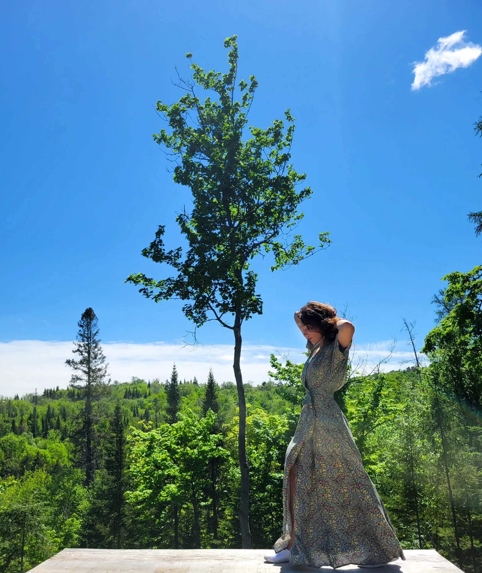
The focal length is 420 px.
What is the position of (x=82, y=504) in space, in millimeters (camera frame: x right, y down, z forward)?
(-15684, 21591, 41665)

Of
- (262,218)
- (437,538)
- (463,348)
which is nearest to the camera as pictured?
(262,218)

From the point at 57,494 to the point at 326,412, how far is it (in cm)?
6041

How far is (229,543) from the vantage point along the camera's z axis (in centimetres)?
2798

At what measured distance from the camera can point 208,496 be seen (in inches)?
1257

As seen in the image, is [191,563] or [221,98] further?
[221,98]

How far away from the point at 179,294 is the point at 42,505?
2147 centimetres

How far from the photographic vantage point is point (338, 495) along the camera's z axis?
291cm

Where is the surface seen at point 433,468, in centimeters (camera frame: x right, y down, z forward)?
(921, 871, 2014)

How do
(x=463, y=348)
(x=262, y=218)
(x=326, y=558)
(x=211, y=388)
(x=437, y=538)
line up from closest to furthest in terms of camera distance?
(x=326, y=558) < (x=262, y=218) < (x=463, y=348) < (x=437, y=538) < (x=211, y=388)

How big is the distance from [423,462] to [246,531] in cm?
1336

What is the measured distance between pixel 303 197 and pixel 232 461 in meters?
23.6

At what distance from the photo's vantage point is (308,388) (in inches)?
126

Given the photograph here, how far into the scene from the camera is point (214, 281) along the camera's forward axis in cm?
1098

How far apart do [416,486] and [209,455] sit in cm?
1290

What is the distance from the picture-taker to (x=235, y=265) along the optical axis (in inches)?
427

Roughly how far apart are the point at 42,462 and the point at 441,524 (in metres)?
65.5

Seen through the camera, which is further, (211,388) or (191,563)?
(211,388)

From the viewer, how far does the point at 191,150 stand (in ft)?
39.6

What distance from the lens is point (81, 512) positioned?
31.8m

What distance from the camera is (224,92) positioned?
12294 millimetres

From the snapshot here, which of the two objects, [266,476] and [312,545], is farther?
[266,476]

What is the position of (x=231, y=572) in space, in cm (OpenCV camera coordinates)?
(-6, 185, 272)
